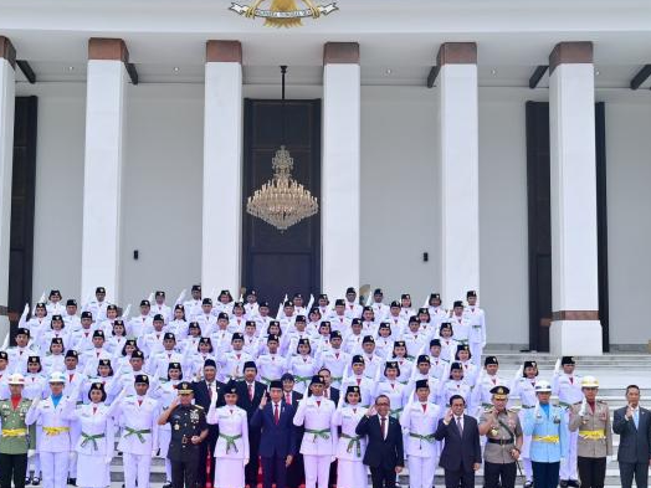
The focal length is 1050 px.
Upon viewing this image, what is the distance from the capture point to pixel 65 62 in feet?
72.4

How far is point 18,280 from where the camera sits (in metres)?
24.0

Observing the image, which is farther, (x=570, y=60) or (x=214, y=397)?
(x=570, y=60)

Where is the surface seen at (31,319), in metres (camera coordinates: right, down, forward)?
(-4.59, 1.18, 16.25)

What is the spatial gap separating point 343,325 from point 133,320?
3.10 meters

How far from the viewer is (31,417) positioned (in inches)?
418

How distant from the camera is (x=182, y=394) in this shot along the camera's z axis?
10653 mm

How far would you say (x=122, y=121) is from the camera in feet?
65.9

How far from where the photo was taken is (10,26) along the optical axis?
19447 millimetres

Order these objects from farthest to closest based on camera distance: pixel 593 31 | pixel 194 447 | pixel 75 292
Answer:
pixel 75 292 → pixel 593 31 → pixel 194 447

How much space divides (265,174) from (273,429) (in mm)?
13844

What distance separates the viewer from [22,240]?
2405cm

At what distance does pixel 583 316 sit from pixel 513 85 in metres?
6.51

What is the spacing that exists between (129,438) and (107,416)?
361 mm

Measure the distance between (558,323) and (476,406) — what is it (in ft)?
28.4

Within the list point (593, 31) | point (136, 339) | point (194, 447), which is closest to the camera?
point (194, 447)

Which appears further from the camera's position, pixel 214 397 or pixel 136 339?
pixel 136 339

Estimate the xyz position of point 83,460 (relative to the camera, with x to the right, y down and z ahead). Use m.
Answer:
(-2.42, 2.17, 10.46)

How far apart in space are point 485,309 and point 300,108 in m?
6.27

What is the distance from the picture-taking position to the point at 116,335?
46.7 ft

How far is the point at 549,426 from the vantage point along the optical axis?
10725 millimetres

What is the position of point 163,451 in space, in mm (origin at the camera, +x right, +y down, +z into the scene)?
(-1775, 2271, 11469)

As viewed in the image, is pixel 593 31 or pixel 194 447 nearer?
pixel 194 447
